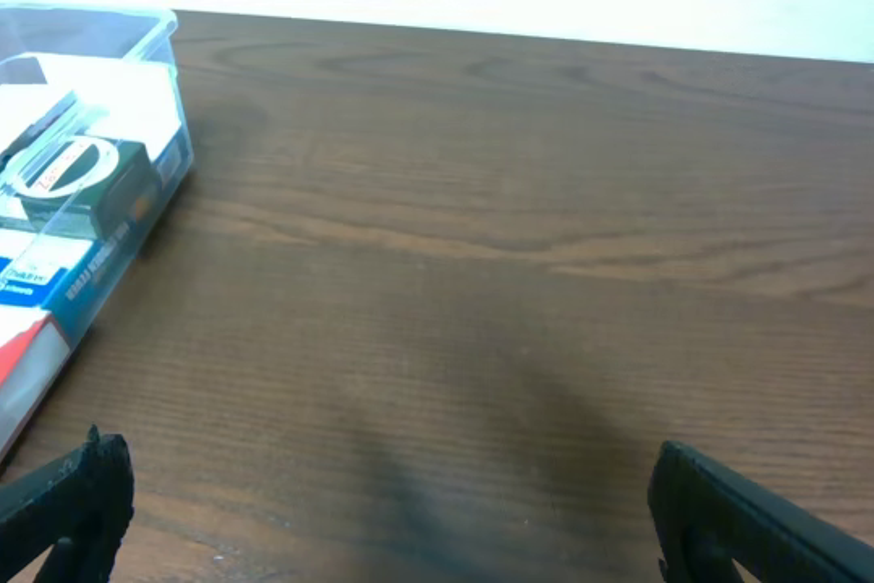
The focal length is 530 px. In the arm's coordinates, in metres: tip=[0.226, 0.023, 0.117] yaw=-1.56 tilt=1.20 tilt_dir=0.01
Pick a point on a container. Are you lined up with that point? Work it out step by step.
Container: at (36, 229)
Going straight down, the gripper lands: below the image
Gap right in the image: about -0.187 m
Gap up in the image: about 0.171 m
Image right, in the arm's axes = (cos(yaw), sin(yaw)) = (cos(-1.56), sin(-1.56)) = (0.011, -1.000)
Image up, in the arm's axes = (-sin(yaw), cos(yaw)) = (1.000, 0.011)
Move = gap right * image right + gap up * image up = -0.187 * (0.011, -1.000) + 0.171 * (1.000, 0.011) = (0.169, 0.189) m
New position = tip + move = (0.226, 0.023) + (0.169, 0.189) = (0.395, 0.212) m
Distance to move = sqrt(0.169^2 + 0.189^2) = 0.254 m
Lined up (within 0.02 m)? 0.254 >= 0.02, so no
